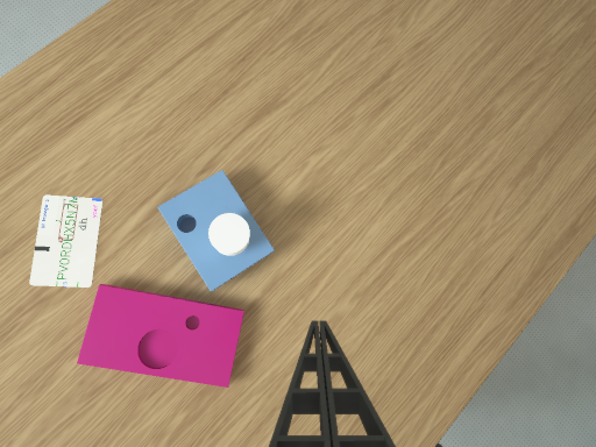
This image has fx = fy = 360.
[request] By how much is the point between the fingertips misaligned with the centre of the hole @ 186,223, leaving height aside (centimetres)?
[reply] 11.3
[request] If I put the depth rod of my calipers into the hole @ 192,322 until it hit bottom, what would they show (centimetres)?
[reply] 0.6
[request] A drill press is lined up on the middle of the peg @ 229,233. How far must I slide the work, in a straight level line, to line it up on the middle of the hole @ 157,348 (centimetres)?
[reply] 12.0
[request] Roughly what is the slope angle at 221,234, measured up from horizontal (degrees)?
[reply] 0
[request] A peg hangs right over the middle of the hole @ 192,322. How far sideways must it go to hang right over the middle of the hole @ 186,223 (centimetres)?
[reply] 9.2
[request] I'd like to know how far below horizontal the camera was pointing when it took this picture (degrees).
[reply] 78
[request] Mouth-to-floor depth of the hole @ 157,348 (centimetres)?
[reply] 0.6
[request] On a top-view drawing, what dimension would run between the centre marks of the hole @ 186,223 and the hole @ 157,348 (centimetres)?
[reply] 11.7
